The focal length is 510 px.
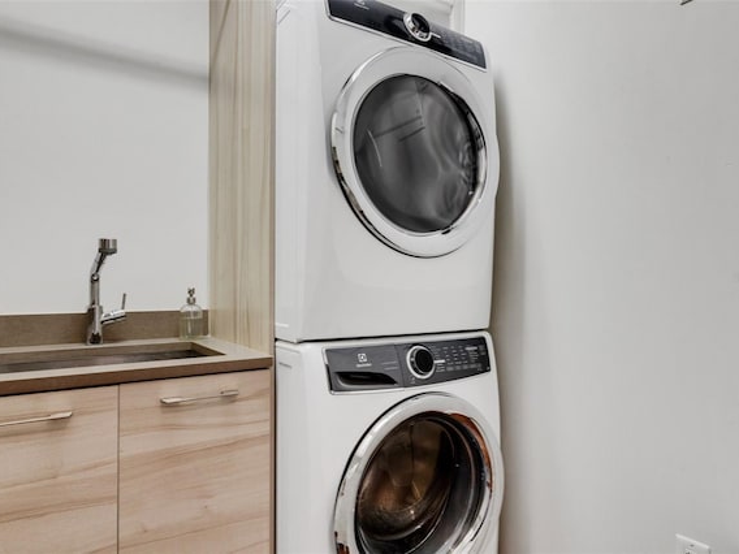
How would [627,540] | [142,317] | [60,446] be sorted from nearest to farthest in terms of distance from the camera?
[60,446]
[627,540]
[142,317]

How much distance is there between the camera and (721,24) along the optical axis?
114 cm

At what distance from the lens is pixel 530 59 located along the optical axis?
162 centimetres

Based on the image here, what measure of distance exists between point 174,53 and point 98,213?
661 millimetres

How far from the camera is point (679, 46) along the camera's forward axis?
122cm

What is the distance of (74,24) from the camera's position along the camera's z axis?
5.58 ft

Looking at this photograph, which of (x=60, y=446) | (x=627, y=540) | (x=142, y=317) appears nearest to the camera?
(x=60, y=446)

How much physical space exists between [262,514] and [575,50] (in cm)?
156

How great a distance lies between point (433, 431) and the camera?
153 centimetres

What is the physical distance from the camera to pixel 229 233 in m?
1.68

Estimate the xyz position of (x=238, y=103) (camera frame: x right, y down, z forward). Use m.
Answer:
(-0.42, -0.55, 1.60)

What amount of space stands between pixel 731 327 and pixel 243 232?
50.9 inches

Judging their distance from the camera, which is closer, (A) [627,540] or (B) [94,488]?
(B) [94,488]

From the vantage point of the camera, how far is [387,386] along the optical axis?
4.42 ft

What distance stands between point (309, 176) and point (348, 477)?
0.75 m

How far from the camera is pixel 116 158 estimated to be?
1.76 metres

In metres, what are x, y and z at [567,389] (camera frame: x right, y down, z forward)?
(0.58, 0.33, 1.49)

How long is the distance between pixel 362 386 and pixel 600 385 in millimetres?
665

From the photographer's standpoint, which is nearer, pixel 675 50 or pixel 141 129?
pixel 675 50

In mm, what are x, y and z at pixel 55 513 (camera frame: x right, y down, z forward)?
(-674, 506, 1075)

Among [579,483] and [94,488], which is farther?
[579,483]

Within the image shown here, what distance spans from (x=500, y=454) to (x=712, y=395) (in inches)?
23.1

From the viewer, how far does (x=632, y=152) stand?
1328 mm
